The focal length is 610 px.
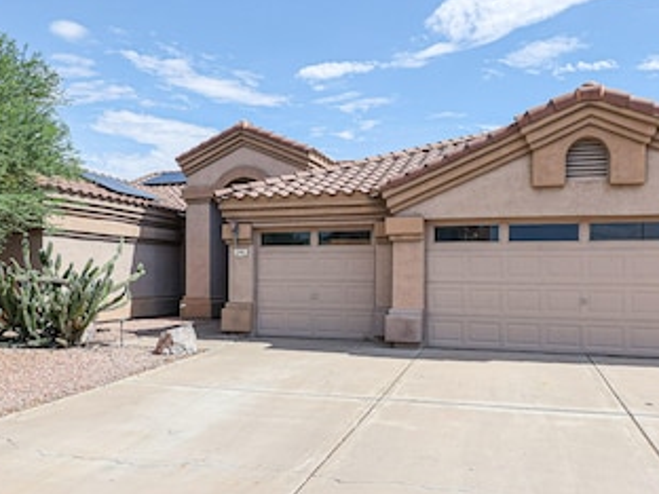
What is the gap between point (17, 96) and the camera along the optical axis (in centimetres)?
1140

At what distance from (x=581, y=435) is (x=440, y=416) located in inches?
58.7

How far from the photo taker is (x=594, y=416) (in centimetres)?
676

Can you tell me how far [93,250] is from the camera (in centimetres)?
1641

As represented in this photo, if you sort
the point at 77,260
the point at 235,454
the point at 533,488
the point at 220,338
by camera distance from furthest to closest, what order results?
the point at 77,260
the point at 220,338
the point at 235,454
the point at 533,488

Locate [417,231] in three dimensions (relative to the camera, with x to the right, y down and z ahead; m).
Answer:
(1.74, -0.29, 12.05)

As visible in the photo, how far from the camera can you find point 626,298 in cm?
1104

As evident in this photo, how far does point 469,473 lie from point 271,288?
30.5 ft

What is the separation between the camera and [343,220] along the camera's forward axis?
43.7 ft

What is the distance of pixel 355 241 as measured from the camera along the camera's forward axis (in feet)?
43.7

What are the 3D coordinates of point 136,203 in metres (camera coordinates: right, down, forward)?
(-5.58, -1.21, 17.93)

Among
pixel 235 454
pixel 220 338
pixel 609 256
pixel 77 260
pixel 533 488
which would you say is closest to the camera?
pixel 533 488

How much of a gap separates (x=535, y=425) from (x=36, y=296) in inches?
372

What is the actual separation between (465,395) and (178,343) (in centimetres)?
552

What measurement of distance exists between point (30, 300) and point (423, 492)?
9.54 metres

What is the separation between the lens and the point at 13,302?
38.9 ft

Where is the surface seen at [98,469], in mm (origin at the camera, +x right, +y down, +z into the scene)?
(-1955, 1897, 5144)

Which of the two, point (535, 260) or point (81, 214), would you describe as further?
point (81, 214)

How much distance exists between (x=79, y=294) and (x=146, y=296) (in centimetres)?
673

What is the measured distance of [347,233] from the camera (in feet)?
44.0

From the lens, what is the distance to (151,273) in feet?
61.0

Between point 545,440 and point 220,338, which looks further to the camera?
point 220,338
